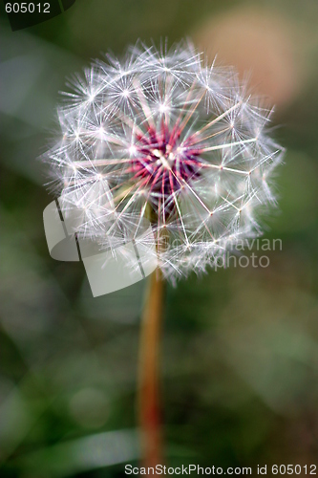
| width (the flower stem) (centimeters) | 0.3 |
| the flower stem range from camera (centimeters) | 9.4 |
